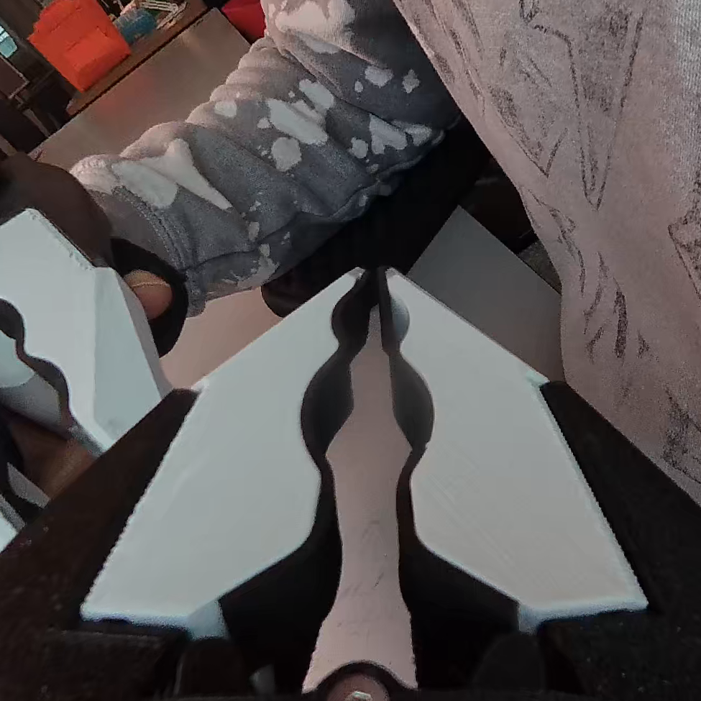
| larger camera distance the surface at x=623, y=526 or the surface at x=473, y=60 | the surface at x=473, y=60 |
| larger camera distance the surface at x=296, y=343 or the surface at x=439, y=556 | the surface at x=296, y=343 |
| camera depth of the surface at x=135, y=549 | 7.3 centimetres |
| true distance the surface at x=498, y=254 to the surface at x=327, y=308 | 21.8 centimetres |
